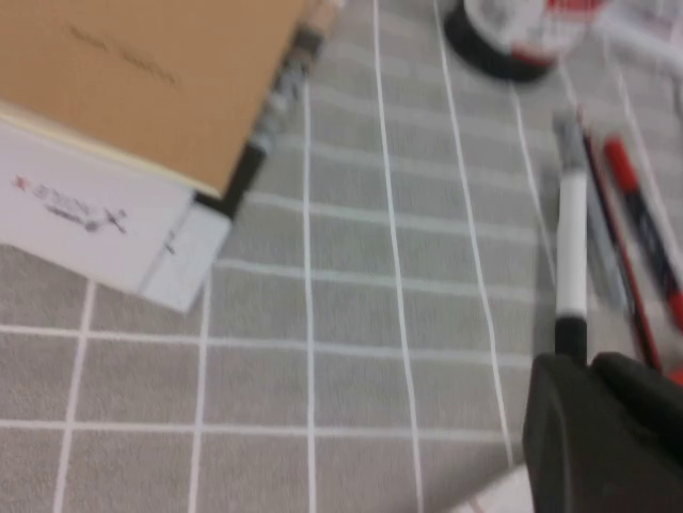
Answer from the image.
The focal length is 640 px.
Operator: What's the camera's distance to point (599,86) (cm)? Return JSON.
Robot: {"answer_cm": 46.3}
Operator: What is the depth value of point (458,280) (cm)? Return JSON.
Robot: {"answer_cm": 34.1}
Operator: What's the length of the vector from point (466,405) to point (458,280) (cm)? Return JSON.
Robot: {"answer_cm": 6.8}
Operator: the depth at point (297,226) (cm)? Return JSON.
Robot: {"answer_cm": 32.6}
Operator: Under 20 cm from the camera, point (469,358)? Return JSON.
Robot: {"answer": false}
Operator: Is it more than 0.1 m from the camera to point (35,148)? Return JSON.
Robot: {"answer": true}
